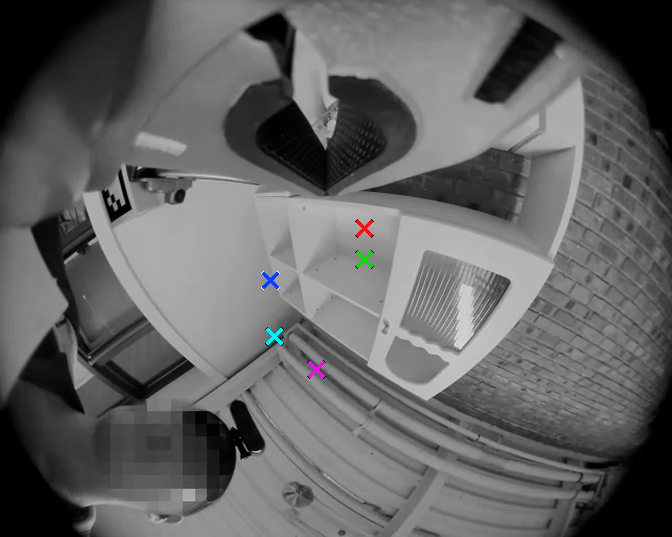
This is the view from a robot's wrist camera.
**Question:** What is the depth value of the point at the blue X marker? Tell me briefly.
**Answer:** Roughly 134 centimeters from the viewpoint.

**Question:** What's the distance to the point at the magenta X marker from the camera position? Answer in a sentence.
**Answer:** It's roughly 143 centimeters from the lens.

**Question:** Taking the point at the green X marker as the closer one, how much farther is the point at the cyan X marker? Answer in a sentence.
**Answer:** It's 87 centimeters farther away.

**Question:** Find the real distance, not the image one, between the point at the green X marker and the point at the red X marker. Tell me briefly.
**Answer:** 15 centimeters

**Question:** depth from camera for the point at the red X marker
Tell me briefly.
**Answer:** Approximately 65 centimeters.

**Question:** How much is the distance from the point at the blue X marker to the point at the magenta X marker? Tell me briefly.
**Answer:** Roughly 99 centimeters.

